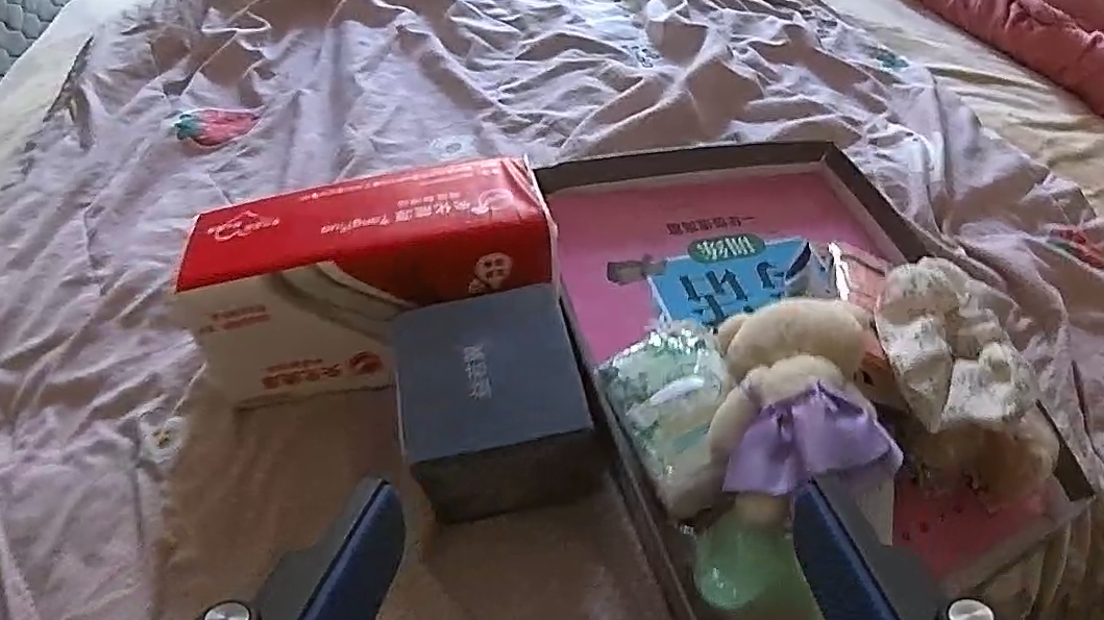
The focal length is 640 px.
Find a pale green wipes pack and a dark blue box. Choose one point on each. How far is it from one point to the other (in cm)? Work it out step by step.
Pale green wipes pack: at (668, 413), depth ~ 25.2 cm
Dark blue box: at (496, 397), depth ~ 24.3 cm
Gap across the image ~ 6.7 cm
Depth gap = 25.2 - 24.3 = 0.9 cm
Total distance = sqrt(gap across the image**2 + depth gap**2) = sqrt(6.7**2 + 0.9**2) = 6.8 cm
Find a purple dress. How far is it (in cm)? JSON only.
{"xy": [793, 392], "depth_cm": 21.7}
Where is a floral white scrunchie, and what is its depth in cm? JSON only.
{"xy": [945, 345], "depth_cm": 25.4}
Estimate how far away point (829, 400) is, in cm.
21.0
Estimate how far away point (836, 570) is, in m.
0.091
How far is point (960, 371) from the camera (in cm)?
24.7
